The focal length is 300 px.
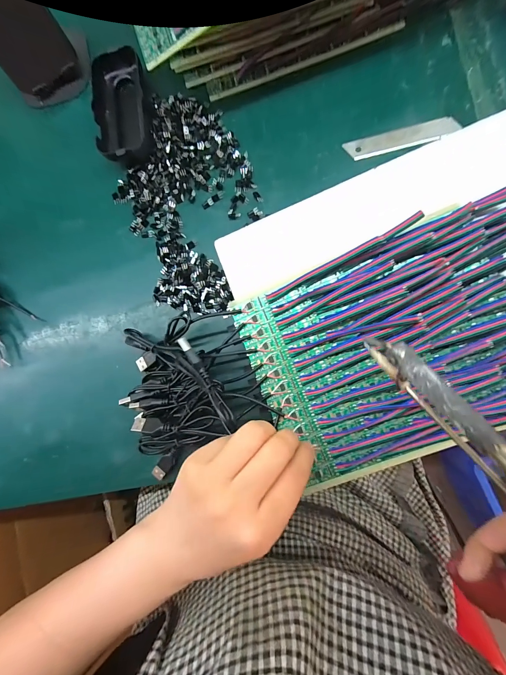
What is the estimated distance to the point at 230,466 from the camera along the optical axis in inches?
6.85

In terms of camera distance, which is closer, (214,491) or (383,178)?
(214,491)

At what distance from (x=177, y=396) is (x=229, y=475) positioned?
112 mm

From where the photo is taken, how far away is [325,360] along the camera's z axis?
23.9cm

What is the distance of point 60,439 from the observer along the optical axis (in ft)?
1.006

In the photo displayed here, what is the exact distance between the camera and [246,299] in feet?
0.829

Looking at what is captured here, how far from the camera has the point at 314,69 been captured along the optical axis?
29.6cm

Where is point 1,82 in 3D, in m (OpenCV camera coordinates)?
(-0.296, -0.300, 0.351)

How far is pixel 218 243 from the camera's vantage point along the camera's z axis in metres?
0.259

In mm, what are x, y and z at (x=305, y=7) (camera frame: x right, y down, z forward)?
(46, -294, 266)

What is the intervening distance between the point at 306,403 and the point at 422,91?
304 mm

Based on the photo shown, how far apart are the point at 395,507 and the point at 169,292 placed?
348 mm

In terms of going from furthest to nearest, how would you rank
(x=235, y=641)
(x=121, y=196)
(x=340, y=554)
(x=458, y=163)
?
(x=121, y=196) > (x=340, y=554) > (x=458, y=163) > (x=235, y=641)

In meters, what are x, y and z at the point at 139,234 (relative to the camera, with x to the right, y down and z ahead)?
(-0.117, -0.107, 0.309)

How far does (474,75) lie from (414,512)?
1.483ft

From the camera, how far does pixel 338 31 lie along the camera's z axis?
0.925ft

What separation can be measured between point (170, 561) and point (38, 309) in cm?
28.7

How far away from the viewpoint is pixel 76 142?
1.122 feet

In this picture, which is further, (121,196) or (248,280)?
(121,196)

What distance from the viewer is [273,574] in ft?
0.644

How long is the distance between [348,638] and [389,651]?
2.2 centimetres

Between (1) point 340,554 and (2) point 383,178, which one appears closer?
(2) point 383,178

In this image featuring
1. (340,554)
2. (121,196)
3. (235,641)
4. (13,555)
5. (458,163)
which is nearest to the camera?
(235,641)
